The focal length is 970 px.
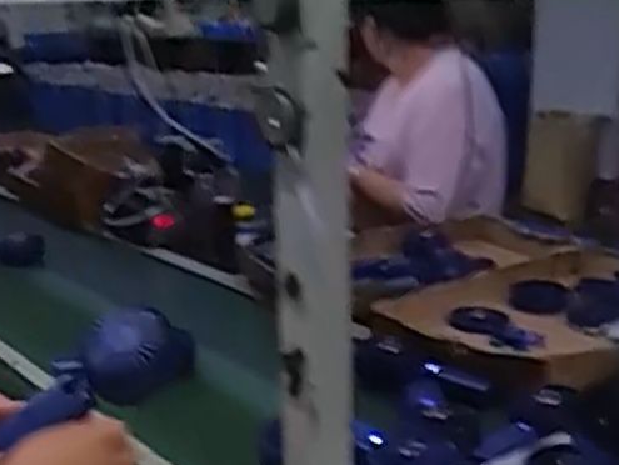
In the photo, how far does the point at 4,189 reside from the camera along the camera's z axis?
9.330ft

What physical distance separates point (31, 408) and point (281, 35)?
15.70 inches

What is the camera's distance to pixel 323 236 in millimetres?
700

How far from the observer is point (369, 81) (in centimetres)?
265.3

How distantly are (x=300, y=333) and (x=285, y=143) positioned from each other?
14.4cm

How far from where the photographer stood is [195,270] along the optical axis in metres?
1.866

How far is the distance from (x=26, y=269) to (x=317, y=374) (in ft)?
4.376

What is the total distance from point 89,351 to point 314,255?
0.255 m

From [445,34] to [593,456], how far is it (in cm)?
173.3

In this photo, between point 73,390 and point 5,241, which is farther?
point 5,241

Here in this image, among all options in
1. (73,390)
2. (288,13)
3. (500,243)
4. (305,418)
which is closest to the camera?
(288,13)

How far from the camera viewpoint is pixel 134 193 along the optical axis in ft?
7.145

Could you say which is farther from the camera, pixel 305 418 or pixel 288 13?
pixel 305 418

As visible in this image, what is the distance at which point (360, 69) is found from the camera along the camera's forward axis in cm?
263.0

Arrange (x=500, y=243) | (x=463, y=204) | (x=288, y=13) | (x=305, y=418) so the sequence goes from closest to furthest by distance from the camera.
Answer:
(x=288, y=13)
(x=305, y=418)
(x=500, y=243)
(x=463, y=204)

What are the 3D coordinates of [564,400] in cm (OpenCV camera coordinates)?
(28.1, 18.6, 108.4)

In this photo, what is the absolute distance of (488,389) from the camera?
123.0 cm

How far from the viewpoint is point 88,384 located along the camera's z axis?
32.67 inches

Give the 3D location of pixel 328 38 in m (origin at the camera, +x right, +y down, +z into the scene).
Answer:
(0.012, -0.134, 0.681)

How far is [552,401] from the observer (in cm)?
108.7

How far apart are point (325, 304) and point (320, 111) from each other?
0.147 m

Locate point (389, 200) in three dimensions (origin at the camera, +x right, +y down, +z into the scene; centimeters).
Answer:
(20.4, -8.1, 251.3)
